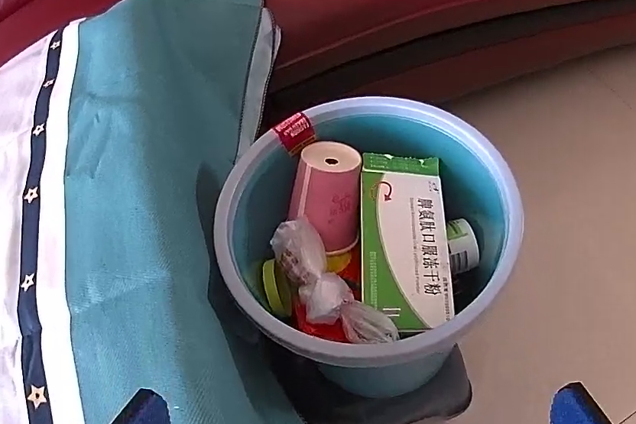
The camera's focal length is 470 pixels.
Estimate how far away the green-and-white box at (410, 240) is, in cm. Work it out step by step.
Real size ~ 7.1 cm
Opposite edges: (360, 244), (446, 238)
Apparent size = sqrt((446 - 360)**2 + (244 - 238)**2) = 86 px
Distance = focal length * real size / apparent size = 470 * 7.1 / 86 = 38.8 cm
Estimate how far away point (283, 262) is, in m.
0.394
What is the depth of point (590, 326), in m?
0.710
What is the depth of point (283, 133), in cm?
39.0
